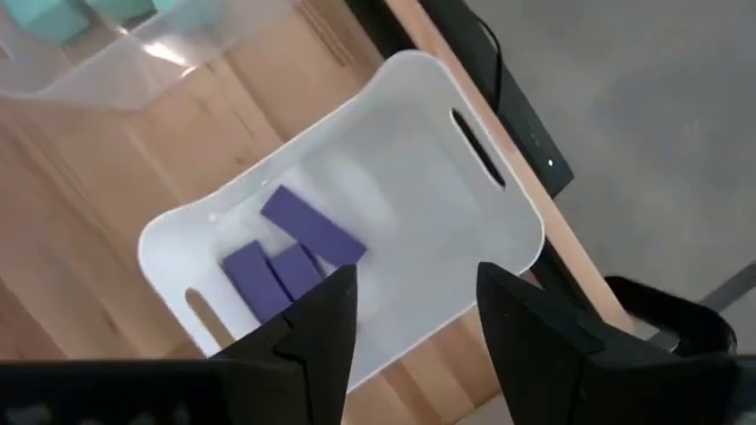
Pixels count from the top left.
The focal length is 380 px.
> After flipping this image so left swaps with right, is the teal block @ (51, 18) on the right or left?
Right.
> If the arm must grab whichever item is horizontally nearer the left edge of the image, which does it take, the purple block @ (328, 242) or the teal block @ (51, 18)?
The teal block.
